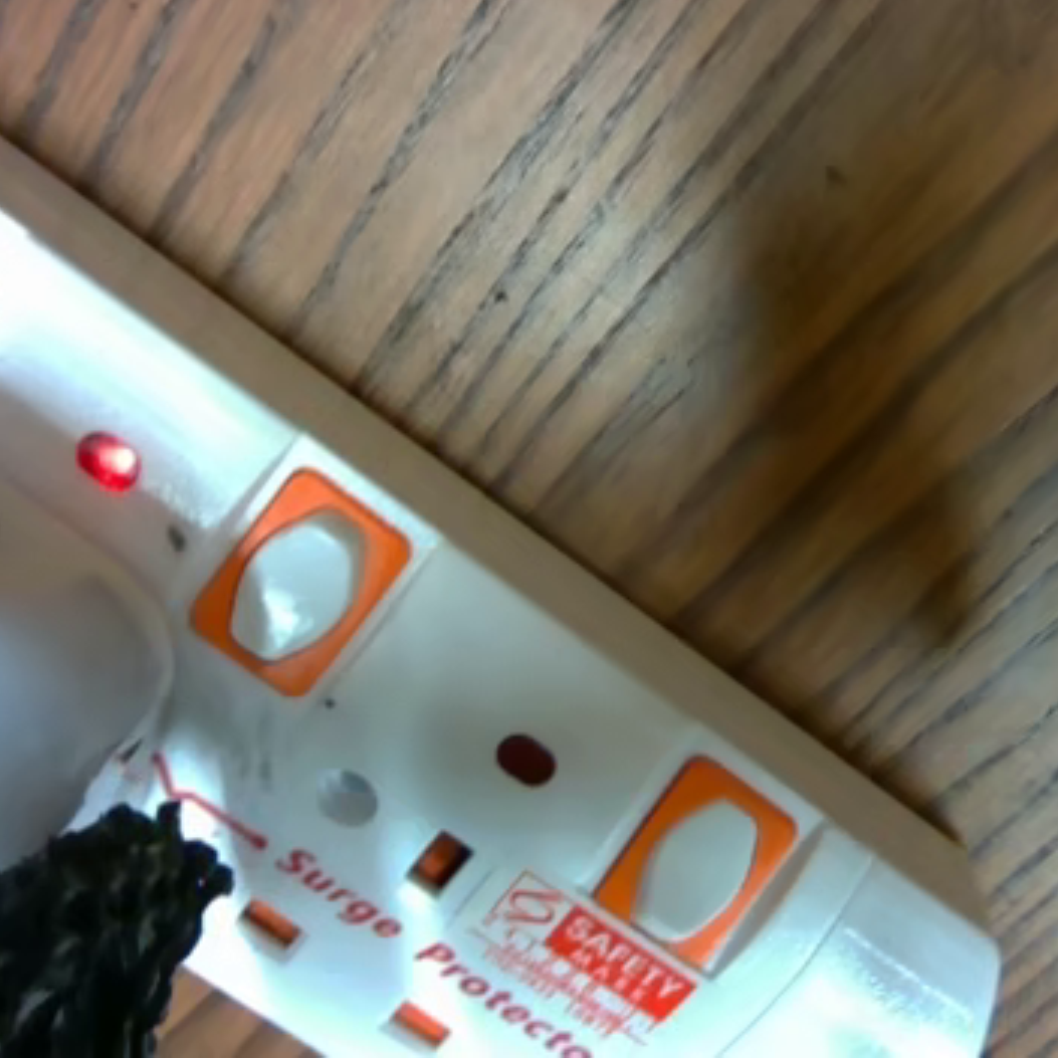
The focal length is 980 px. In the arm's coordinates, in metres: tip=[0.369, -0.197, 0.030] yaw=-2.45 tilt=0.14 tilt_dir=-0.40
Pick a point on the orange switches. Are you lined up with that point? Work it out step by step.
Orange switches: at (305, 577)
Spot straight below the gripper: (678, 773)
Offset right in the image: about -0.040 m
Offset up in the image: about 0.023 m
Image right, in the arm's axes = (cos(yaw), sin(yaw)) = (cos(-2.45), sin(-2.45)) = (-0.770, -0.638)
Image up, in the arm's axes = (-sin(yaw), cos(yaw)) = (0.638, -0.770)
Move = offset right * image right + offset up * image up = -0.040 * (-0.770, -0.638) + 0.023 * (0.638, -0.770) = (0.045, 0.008) m
Goal = tip + move = (0.369, -0.197) + (0.045, 0.008) = (0.414, -0.189) m
Length of the move = sqrt(0.045^2 + 0.008^2) = 0.046 m
Lined up (within 0.02 m)? 0.046 >= 0.02, so no
